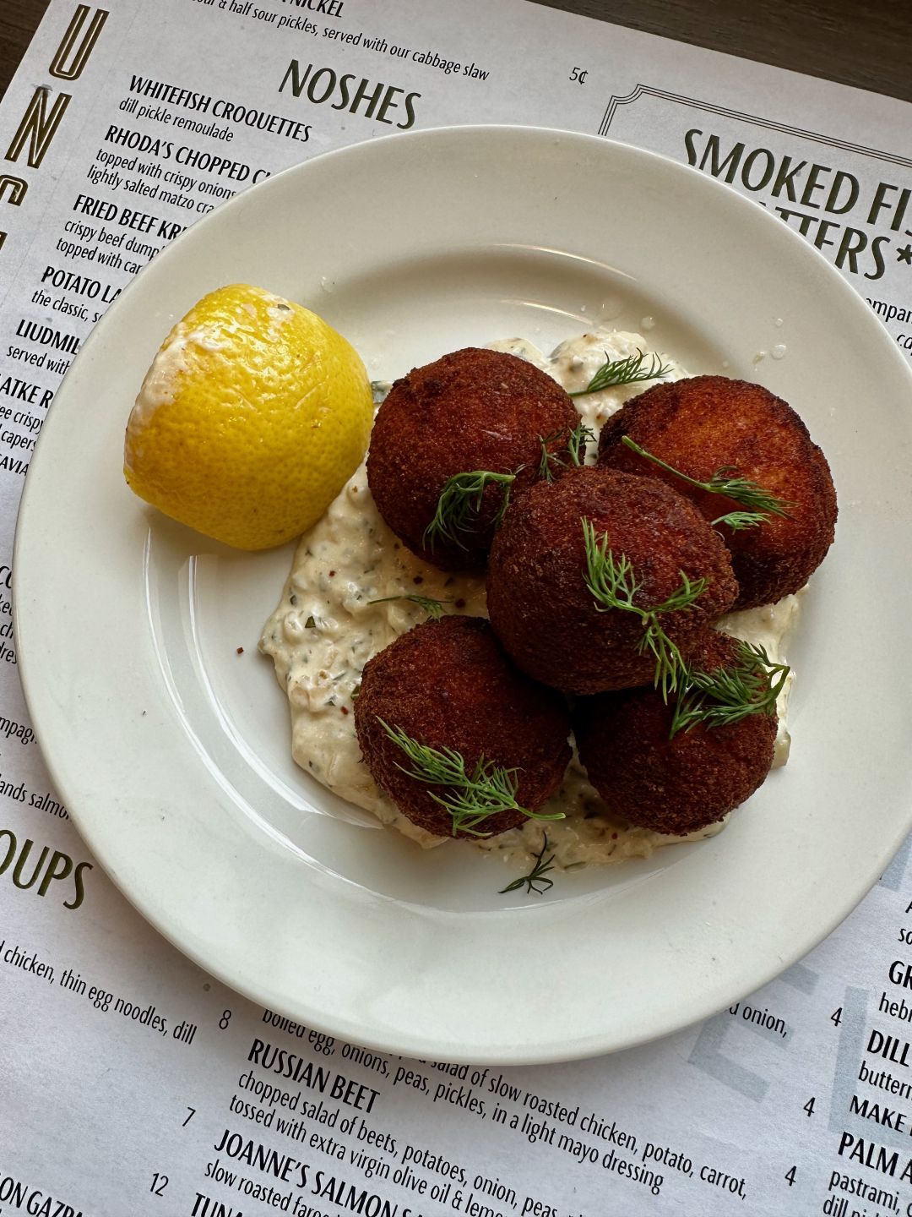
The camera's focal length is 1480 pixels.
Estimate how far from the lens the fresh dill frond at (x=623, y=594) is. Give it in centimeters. 31.3 cm
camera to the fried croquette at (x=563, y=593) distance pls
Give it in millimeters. 316 mm
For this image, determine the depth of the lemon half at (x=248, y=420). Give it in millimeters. 358 mm
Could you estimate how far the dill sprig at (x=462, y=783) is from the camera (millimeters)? 337 mm
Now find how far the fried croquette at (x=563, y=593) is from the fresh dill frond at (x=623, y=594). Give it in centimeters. 1.3 cm
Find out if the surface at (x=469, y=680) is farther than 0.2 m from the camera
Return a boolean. true
